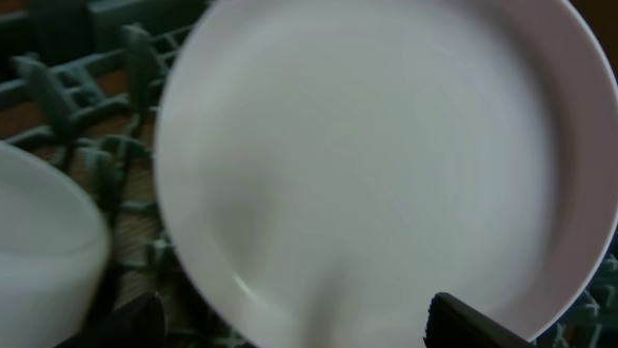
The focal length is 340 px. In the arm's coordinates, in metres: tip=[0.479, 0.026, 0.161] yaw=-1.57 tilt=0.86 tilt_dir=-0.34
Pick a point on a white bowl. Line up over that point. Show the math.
White bowl: pixel (36, 240)
Where the gripper would land: (214, 315)
Gap right in the picture ≈ -0.080 m
Gap up in the picture ≈ 0.023 m
Picture right, in the arm's axes = (cos(yaw), sin(yaw)) = (cos(-1.57), sin(-1.57)) = (0.001, -1.000)
Picture up, in the arm's axes = (-sin(yaw), cos(yaw)) = (1.000, 0.001)
Move = gap right × picture right + gap up × picture up = -0.080 × (0.001, -1.000) + 0.023 × (1.000, 0.001) = (0.023, 0.080) m
New position = tip + move = (0.479, 0.026) + (0.023, 0.080) = (0.502, 0.106) m
Distance to move = √(0.023² + 0.080²) = 0.083 m
Lined up to begin with (within 0.02 m)? 0.083 ≥ 0.02, so no
